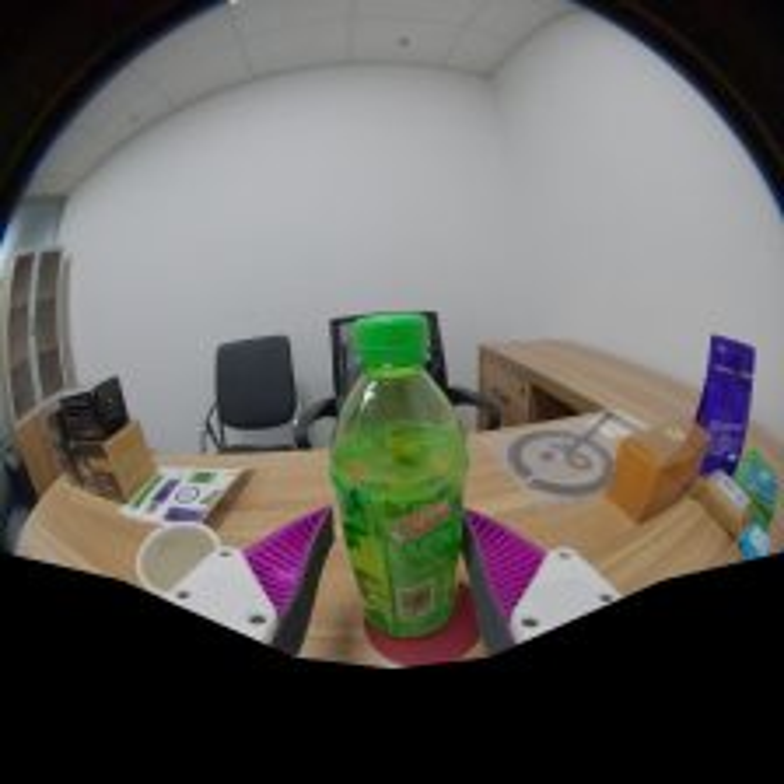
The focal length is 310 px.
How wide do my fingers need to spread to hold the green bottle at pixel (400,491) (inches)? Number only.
2

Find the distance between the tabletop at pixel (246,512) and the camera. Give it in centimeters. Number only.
30

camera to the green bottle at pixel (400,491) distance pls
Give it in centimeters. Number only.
10

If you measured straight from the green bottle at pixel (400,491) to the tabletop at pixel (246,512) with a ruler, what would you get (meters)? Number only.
0.28

